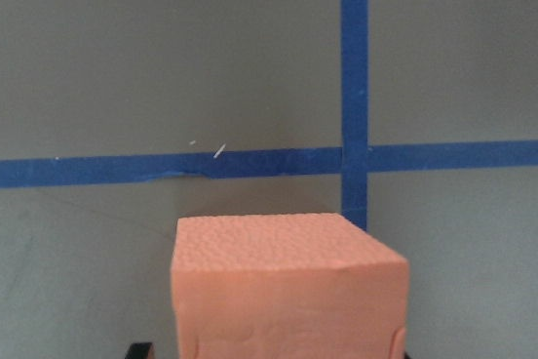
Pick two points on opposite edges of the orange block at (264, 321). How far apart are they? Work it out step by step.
Actual size: about 5.7 cm
Endpoints: (175, 321), (405, 321)
Size in the image = 405 - 175 = 230 px
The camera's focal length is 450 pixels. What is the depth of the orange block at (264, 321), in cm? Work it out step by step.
Distance = focal length * actual size / size in the image = 450 * 5.7 / 230 = 11.2 cm
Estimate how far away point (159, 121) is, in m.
0.158
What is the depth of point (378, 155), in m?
0.165
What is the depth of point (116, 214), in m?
0.162
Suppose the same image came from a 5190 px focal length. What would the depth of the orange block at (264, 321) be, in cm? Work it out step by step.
Distance = focal length * actual size / size in the image = 5190 * 5.7 / 230 = 128.6 cm
